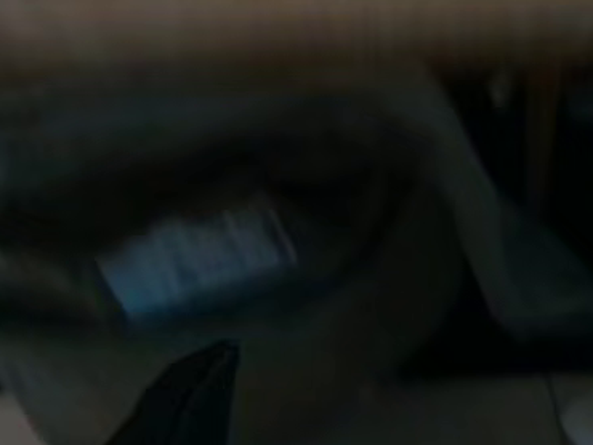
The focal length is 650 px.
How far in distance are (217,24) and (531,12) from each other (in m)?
0.08

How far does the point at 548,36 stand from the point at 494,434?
716 millimetres

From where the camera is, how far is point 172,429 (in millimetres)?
80

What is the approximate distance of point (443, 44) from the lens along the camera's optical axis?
0.17m

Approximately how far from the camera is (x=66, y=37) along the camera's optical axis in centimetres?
17.8

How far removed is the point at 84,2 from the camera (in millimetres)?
182

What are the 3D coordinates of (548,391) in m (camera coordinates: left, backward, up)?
(-0.322, -0.791, -0.215)

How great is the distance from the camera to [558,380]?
31.21 inches

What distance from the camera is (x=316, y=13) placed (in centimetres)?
17.0

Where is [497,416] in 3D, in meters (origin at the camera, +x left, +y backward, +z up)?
(-0.255, -0.791, -0.247)

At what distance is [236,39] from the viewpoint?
0.17 metres

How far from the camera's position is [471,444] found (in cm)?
78.1

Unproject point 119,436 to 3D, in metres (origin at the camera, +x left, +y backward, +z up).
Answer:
(0.022, -0.081, -0.027)

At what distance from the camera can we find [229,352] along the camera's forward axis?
10.6cm

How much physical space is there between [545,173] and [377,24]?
71.2 centimetres
